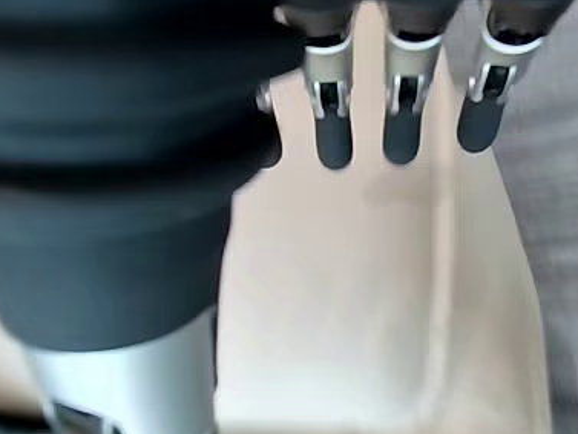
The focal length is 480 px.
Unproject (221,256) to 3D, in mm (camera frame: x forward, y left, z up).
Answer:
(67, 9, -6)

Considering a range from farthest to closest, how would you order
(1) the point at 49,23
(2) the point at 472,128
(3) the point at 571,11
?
(3) the point at 571,11
(2) the point at 472,128
(1) the point at 49,23

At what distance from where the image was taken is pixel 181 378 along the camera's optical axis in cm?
6.8

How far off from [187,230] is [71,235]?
1.3 centimetres

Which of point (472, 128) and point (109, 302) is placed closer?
point (109, 302)

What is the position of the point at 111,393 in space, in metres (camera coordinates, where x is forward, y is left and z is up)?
(0.063, 0.023, -0.023)

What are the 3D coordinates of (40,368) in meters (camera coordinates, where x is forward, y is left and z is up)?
(0.063, 0.032, -0.020)

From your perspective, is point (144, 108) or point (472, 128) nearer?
point (144, 108)

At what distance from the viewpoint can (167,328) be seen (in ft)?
0.205

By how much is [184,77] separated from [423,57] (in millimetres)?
102

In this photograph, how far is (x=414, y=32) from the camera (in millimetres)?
126

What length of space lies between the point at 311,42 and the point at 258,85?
0.232 feet

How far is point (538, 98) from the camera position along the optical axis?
2.269ft

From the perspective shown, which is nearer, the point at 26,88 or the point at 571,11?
the point at 26,88

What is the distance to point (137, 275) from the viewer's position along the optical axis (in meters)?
0.056

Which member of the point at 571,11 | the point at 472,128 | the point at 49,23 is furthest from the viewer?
the point at 571,11

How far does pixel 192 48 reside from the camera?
47 mm

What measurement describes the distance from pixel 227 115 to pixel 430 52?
94 millimetres

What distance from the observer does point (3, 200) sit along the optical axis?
1.92 inches

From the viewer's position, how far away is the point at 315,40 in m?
0.122

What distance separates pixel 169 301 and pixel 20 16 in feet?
0.109

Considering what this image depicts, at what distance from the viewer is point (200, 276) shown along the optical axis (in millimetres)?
62
